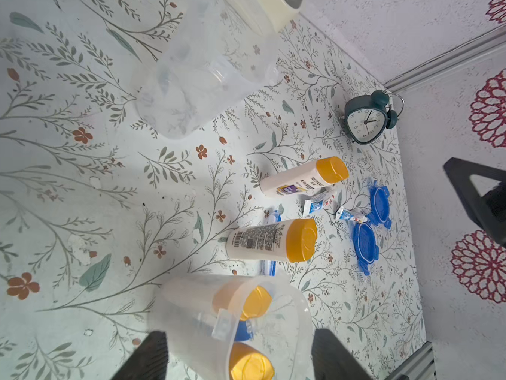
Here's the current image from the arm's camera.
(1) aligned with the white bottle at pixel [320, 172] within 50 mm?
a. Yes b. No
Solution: b
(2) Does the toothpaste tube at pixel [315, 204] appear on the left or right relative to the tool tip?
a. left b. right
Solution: b
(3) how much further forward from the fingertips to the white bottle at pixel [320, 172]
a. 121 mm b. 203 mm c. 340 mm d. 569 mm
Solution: b
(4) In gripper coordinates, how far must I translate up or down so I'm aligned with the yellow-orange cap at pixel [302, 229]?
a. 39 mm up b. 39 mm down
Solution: b
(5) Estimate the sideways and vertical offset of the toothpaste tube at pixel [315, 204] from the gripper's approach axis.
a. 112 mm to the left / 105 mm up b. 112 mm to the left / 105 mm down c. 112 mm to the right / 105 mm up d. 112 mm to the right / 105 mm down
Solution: d
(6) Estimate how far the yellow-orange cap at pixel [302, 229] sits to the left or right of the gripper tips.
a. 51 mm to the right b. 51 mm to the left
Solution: a
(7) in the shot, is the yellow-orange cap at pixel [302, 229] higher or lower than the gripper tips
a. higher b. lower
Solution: a
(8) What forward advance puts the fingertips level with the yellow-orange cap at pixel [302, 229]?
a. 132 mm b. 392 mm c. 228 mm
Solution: a
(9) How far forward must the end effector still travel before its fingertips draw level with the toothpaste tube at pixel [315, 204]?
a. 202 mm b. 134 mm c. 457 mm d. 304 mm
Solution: d
